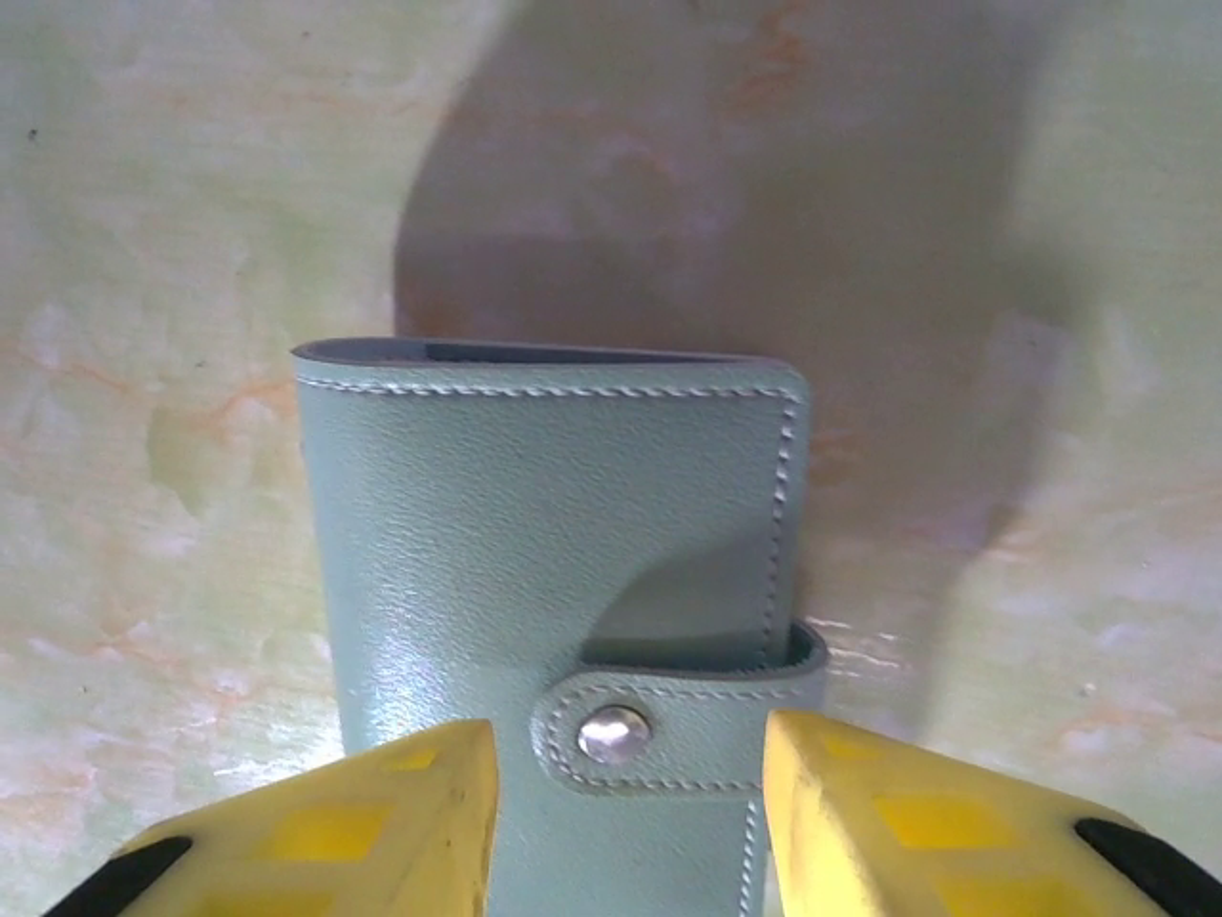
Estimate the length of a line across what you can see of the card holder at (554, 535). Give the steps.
Physical size ≈ 7.4 cm
Edges: (329, 627), (810, 627)
Apparent size = 810 − 329 = 481 px
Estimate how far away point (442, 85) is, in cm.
10.8
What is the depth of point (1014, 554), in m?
0.12
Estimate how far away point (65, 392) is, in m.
0.13
